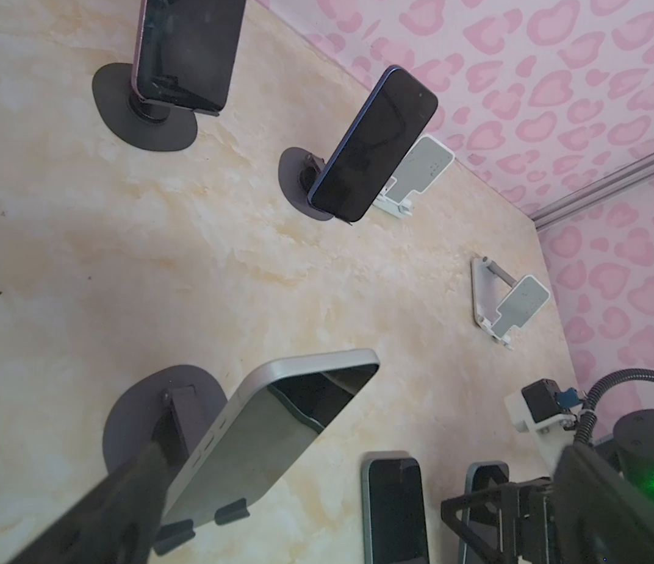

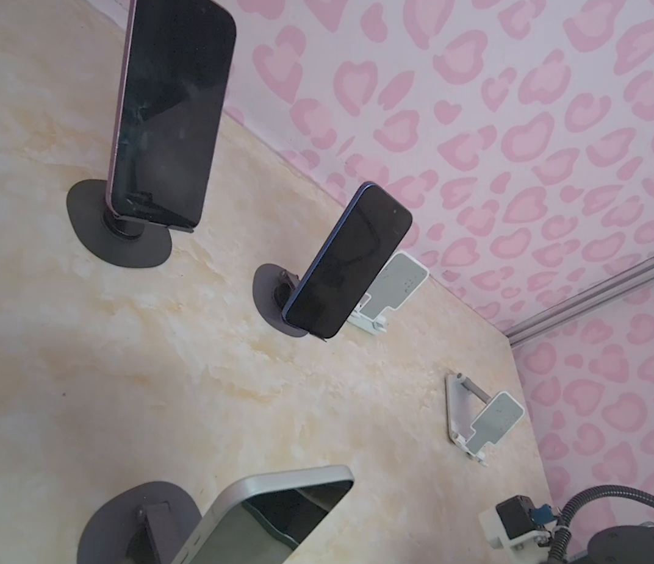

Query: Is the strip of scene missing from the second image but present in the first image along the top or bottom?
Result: bottom
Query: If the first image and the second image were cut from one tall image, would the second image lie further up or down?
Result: up
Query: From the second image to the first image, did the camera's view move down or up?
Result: down
